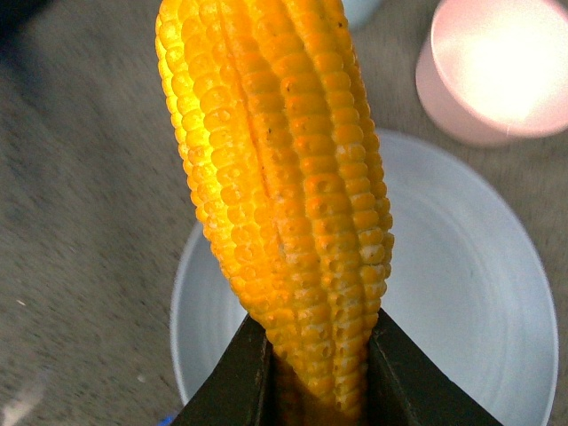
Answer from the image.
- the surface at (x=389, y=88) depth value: 27.0 cm
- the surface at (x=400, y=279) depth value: 22.8 cm
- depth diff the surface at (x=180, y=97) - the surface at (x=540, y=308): -13.6 cm
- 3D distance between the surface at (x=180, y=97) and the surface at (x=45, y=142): 19.7 cm
